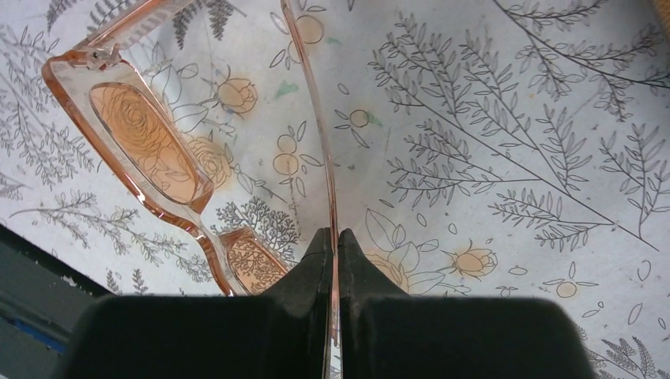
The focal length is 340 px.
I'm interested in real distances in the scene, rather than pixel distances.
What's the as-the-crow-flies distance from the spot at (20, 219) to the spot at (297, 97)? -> Approximately 0.190m
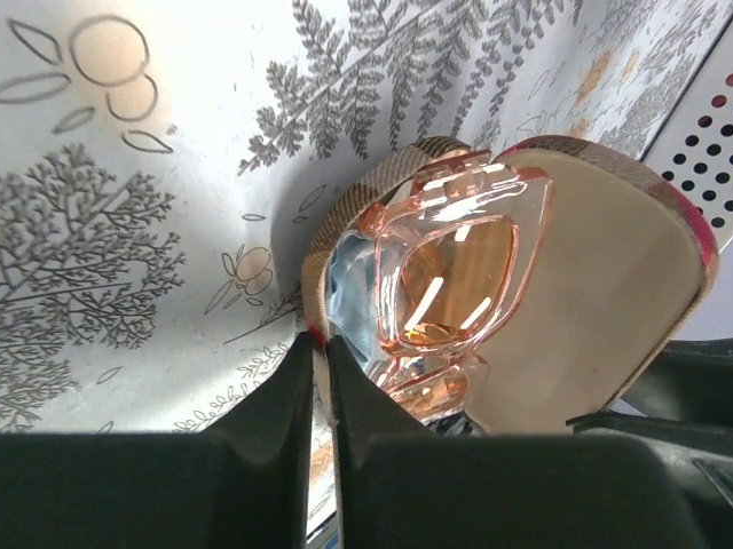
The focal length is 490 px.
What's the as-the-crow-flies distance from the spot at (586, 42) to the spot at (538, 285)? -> Approximately 0.108m
